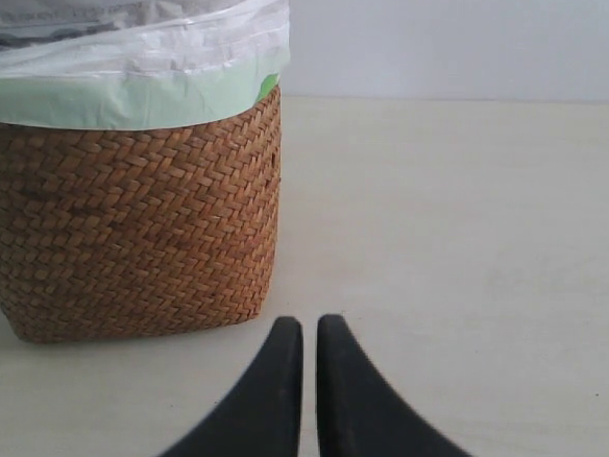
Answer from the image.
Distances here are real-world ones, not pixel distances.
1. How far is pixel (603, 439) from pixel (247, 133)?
Around 25.5 centimeters
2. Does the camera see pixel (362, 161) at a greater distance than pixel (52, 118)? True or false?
True
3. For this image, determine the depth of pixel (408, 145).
Around 55.2 centimeters
